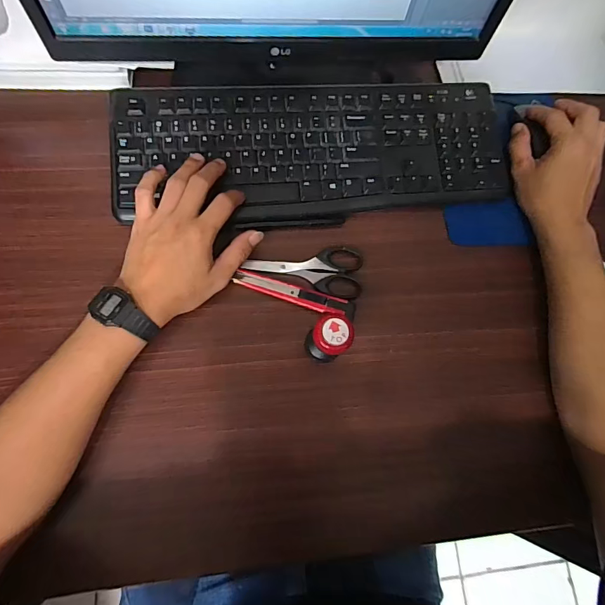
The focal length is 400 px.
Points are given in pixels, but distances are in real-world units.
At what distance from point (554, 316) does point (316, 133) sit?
32.7 cm

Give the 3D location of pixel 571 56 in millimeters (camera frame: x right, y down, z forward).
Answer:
(365, -336, 539)

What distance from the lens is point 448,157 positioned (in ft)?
1.50

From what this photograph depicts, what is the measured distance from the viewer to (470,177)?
0.46 m

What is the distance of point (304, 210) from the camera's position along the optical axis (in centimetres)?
43.7

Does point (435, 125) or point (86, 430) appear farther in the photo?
point (435, 125)

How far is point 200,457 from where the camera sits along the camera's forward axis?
1.257 ft

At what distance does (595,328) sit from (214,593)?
510 millimetres

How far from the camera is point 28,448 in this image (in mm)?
303

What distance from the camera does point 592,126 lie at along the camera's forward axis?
0.43m

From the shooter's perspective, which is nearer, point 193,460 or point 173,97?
point 193,460

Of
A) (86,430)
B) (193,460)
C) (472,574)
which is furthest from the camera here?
(472,574)

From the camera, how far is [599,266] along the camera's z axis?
422 mm

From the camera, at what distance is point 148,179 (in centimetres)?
38.0

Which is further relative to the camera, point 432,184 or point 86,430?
point 432,184

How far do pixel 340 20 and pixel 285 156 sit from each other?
0.444 ft

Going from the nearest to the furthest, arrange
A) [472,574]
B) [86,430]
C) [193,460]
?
[86,430] → [193,460] → [472,574]

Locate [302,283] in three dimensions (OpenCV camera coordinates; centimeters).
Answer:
(0.0, -2.0, 42.0)

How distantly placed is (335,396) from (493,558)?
107.3 cm

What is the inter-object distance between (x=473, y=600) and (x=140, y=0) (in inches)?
55.82

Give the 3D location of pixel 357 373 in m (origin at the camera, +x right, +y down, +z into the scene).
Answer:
(0.057, 0.072, 0.412)

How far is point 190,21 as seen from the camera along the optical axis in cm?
36.2

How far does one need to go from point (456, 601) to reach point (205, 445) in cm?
110.8
